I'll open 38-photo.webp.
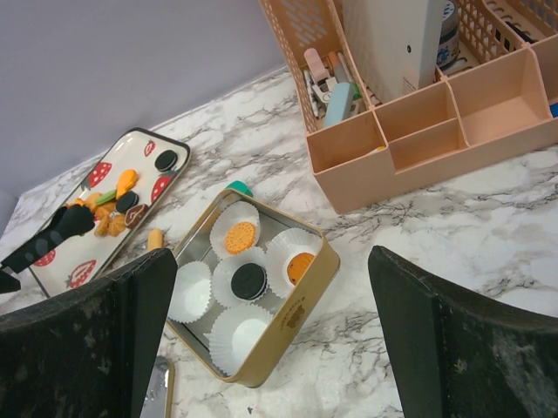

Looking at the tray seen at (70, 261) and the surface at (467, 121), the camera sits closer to the surface at (467, 121).
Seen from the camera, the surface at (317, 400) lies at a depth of 33.6 cm.
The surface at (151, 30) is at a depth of 59.7 cm.
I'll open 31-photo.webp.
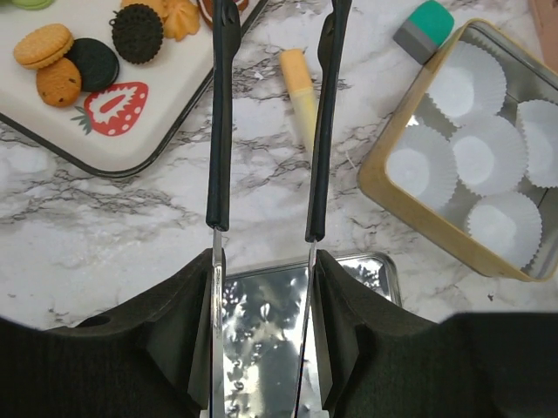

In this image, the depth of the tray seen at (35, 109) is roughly 29.1 cm.
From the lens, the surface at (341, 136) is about 33.5 cm away.
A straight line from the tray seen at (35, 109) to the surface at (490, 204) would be 43.4 cm long.
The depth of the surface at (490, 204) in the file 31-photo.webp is 34.3 cm.
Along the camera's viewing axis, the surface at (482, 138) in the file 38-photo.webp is 38.2 cm out.
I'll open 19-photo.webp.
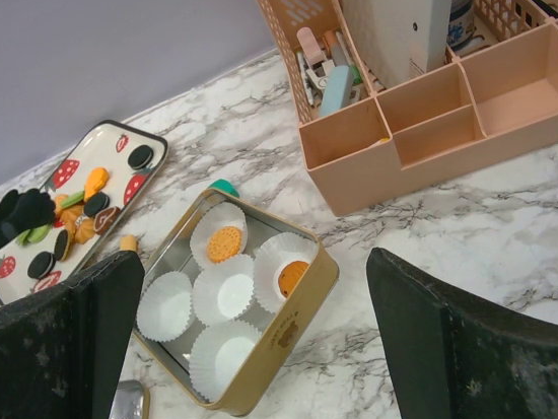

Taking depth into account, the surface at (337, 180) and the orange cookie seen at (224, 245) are 15.6 cm apart.
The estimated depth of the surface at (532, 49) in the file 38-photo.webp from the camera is 33.7 cm.
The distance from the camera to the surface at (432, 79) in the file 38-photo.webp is 37.8 cm.
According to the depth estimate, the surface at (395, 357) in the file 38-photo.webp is 11.4 cm from the camera.
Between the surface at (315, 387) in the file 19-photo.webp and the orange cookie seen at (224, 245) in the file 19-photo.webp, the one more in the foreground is the surface at (315, 387) in the file 19-photo.webp.
